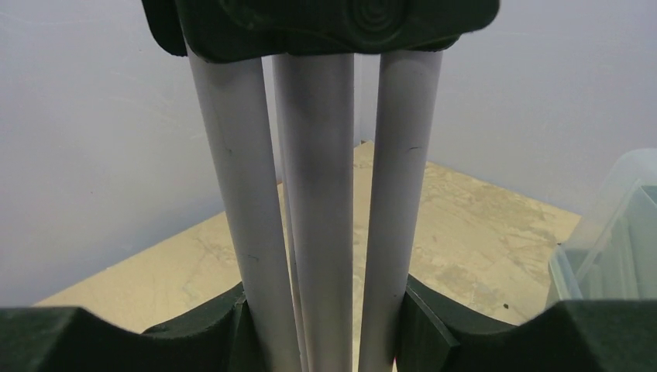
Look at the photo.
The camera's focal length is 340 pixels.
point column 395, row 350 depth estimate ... 109 mm.
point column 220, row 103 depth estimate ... 63 mm.
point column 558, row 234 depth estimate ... 455 mm.
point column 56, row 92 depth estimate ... 372 mm.
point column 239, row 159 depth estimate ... 69 mm.
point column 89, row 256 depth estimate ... 452 mm.
